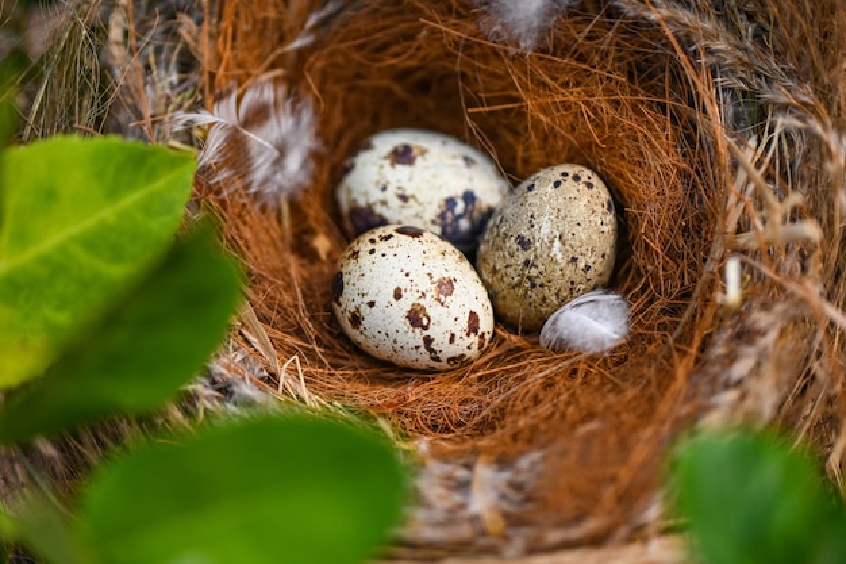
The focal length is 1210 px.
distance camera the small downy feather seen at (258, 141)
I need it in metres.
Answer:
0.229 metres
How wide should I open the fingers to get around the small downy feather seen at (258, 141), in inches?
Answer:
0.8 inches
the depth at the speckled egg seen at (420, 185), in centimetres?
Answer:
23.1 centimetres
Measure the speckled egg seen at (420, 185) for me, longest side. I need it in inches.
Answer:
1.3 inches
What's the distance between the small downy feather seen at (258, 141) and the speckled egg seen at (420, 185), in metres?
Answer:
0.032 metres
